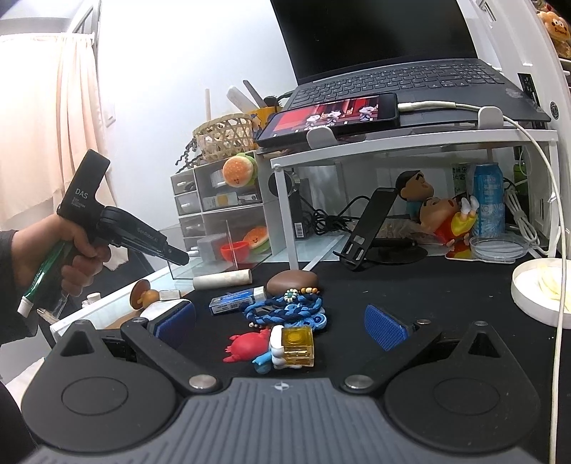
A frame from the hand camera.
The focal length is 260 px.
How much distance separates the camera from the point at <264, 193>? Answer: Depth: 0.445m.
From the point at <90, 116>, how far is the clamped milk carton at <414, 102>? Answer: I don't see a clamped milk carton.
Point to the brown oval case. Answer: <293, 280>
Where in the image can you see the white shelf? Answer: <410, 146>
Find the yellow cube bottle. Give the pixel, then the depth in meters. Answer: <298, 348>, 0.159m
